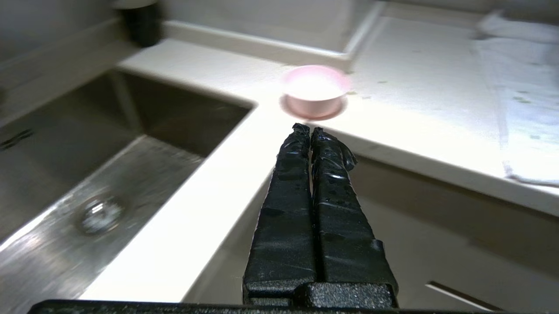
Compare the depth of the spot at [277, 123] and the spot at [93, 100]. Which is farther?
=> spot at [93, 100]
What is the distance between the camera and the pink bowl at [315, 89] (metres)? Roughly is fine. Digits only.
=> 0.56
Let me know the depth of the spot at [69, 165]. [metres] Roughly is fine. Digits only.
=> 0.63
